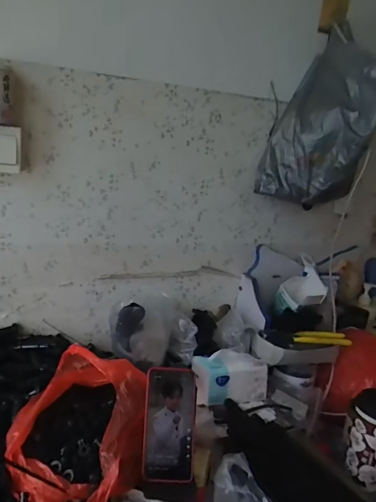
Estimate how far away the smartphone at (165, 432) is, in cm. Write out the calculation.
Edges: (172, 367), (166, 482)
True span parallel to the image plane ~ 17.8 cm
Span in the image = sqrt((172 - 166)**2 + (482 - 367)**2) = 115 px
Focal length ~ 400 px
Depth = focal length * true span / span in the image = 400 * 17.8 / 115 = 61.9 cm
